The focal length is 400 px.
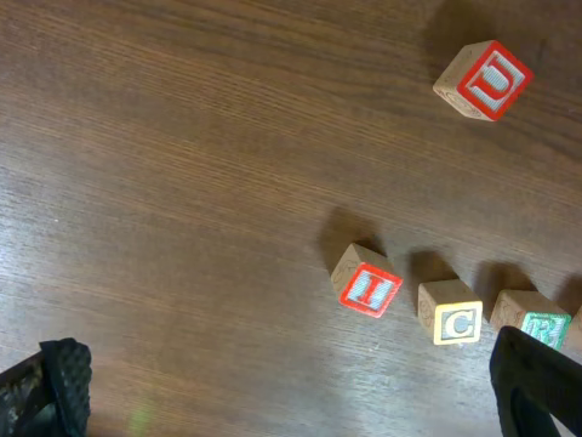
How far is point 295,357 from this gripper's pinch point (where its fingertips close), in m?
0.206

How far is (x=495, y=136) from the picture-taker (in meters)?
0.245

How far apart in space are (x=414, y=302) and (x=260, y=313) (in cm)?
10.9

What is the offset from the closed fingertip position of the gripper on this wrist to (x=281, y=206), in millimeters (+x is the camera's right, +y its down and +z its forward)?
(-2, -41, 157)

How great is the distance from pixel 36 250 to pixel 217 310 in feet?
0.413

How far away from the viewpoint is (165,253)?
25.8 cm

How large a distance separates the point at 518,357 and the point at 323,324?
204 mm

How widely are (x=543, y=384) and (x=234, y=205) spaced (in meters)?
0.198

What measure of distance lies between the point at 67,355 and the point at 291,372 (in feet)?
0.759

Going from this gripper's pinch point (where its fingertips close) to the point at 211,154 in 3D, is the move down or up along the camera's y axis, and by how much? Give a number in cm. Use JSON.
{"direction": "up", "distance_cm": 7.3}

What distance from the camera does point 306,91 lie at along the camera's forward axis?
231 mm

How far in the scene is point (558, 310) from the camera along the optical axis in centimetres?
25.9

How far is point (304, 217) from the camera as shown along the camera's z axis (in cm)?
25.5

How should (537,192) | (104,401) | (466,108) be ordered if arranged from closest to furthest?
(466,108) → (537,192) → (104,401)

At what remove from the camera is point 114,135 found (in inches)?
9.15

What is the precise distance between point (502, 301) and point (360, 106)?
168 mm

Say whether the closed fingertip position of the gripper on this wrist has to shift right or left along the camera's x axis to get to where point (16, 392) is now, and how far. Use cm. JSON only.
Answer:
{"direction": "left", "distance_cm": 4.6}

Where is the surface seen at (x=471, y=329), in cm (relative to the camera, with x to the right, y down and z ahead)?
(11.4, 7.1, 25.3)

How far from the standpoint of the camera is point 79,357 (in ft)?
0.289

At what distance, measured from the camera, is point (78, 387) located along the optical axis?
3.44 inches

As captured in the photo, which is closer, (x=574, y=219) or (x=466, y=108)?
(x=466, y=108)

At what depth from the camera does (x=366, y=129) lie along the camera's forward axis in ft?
0.784

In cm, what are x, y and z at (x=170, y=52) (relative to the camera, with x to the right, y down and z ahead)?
(-6.8, -9.4, 22.0)

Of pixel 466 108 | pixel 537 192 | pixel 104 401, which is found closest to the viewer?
pixel 466 108

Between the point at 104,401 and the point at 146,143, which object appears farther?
the point at 104,401

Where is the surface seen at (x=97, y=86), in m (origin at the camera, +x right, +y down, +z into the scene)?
(-0.112, -0.076, 0.223)

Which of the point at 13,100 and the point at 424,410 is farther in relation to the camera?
the point at 424,410
